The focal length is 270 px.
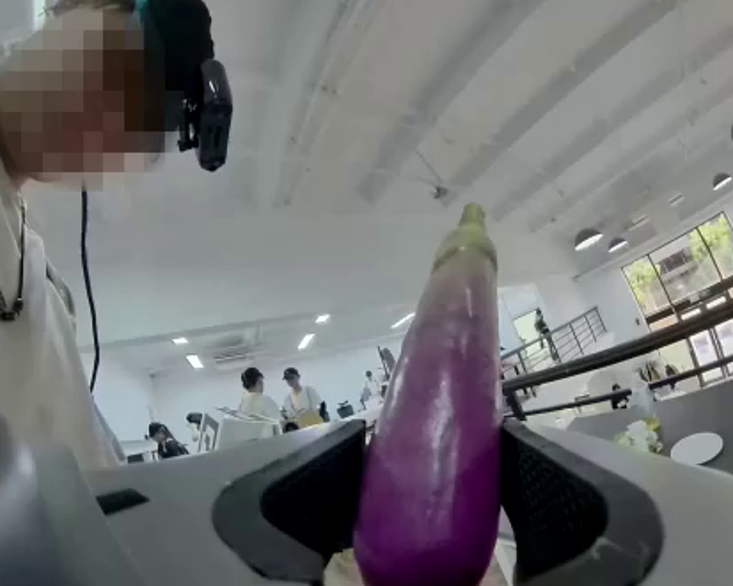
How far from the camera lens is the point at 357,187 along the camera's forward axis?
10.884ft

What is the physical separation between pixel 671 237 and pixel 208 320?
8.99 metres

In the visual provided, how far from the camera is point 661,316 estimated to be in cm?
426.5

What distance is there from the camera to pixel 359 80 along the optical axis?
6.687 ft

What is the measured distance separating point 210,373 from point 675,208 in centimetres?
1180.0

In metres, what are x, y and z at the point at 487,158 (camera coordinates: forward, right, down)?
(3.252, 1.607, -1.907)

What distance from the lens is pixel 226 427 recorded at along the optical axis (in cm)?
22.2

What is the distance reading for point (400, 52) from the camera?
72.41 inches

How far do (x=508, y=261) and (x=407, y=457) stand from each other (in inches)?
214.80

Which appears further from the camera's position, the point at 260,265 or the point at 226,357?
the point at 226,357

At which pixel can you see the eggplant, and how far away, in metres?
(439, 435), 0.077 metres

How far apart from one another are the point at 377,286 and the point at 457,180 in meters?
2.02

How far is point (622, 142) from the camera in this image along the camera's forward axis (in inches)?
111.59

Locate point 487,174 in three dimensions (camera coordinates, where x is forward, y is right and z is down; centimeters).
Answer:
(358.1, 175.7, -182.3)

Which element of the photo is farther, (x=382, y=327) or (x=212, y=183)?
(x=382, y=327)

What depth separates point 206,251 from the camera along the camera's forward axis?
8.463 feet

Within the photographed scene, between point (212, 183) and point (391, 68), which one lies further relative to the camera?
point (212, 183)

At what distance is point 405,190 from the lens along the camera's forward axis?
140.90 inches
